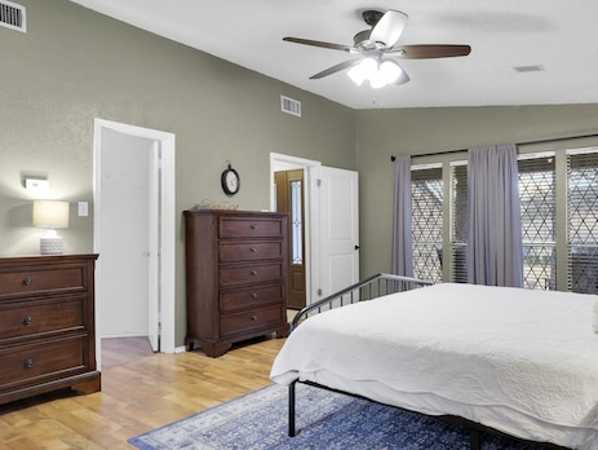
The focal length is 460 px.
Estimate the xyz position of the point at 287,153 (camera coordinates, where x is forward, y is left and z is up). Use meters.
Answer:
(5.46, 0.12, 0.83)

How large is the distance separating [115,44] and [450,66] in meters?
2.85

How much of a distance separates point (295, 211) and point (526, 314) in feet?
15.4

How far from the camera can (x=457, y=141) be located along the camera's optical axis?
5553 mm

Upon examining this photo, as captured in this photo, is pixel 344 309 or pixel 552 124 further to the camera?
pixel 552 124

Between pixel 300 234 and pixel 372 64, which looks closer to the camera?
pixel 372 64

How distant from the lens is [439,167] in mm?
5742

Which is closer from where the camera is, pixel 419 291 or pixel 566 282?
pixel 419 291

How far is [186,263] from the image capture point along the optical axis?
14.6ft

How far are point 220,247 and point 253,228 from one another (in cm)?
44

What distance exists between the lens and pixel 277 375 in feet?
8.17

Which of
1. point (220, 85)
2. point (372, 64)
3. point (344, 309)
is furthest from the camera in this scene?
point (220, 85)

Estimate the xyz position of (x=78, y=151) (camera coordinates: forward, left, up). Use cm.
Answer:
(376, 168, 56)

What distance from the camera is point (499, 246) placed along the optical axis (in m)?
5.06

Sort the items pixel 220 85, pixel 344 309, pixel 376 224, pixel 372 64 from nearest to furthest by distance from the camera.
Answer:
1. pixel 344 309
2. pixel 372 64
3. pixel 220 85
4. pixel 376 224

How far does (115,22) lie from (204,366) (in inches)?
114

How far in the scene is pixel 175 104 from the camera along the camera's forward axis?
4.38m

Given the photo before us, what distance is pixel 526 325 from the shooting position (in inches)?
85.0

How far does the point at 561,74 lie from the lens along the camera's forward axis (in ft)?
12.8

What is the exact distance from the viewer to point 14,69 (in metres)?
3.46

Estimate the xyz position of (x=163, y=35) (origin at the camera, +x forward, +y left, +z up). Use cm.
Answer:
(426, 118, 167)

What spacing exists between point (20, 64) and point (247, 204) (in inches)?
88.7

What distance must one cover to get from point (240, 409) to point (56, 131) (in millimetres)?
2445
